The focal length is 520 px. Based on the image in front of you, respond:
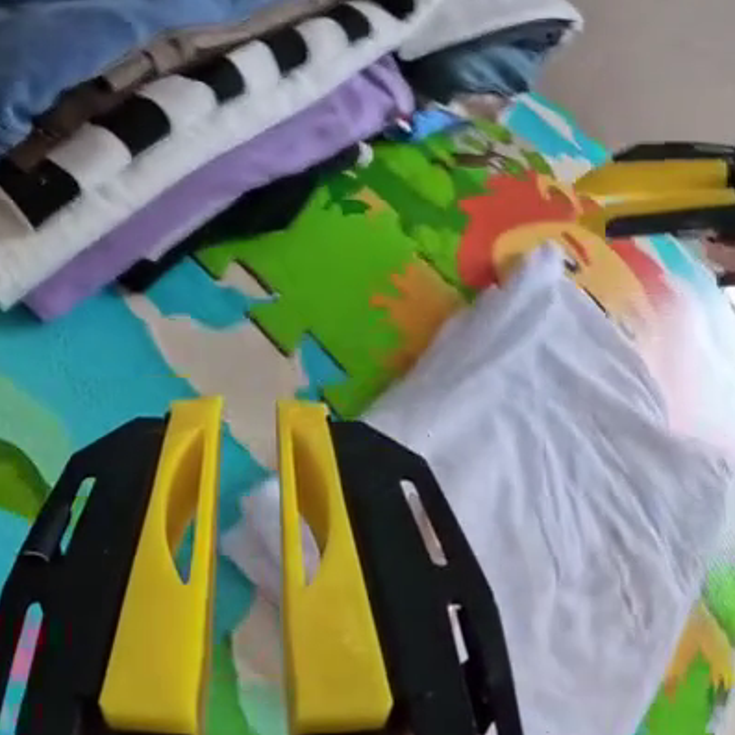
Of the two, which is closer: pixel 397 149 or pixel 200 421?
pixel 200 421

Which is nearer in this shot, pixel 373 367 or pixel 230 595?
pixel 230 595

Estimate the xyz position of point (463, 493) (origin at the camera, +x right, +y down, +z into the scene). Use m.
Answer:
(0.066, 0.083, 0.344)

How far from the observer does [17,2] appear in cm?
19.5

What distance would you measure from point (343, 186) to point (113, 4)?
0.895 ft

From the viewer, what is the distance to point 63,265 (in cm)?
25.7

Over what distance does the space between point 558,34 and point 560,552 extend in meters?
0.579

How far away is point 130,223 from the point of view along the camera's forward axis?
28.2cm

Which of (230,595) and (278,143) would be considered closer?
(230,595)

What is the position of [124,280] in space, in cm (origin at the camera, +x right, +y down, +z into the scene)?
(-15.8, -5.9, 31.3)

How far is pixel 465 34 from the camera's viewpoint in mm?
445

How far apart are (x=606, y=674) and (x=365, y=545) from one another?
0.373 meters

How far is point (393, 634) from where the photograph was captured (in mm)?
70

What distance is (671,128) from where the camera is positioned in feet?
4.459

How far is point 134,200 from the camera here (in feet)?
0.891

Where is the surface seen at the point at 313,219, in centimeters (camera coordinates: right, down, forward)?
(-4.2, -12.4, 42.3)

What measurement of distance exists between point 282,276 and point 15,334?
19.4 centimetres

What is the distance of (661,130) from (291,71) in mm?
1499

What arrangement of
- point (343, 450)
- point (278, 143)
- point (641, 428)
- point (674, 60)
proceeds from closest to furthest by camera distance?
point (343, 450) < point (278, 143) < point (641, 428) < point (674, 60)

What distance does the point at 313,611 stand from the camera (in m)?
0.071

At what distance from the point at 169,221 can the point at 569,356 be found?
35.4 centimetres

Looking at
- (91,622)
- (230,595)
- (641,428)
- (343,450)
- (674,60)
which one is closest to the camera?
(91,622)

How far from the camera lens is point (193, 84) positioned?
271 millimetres
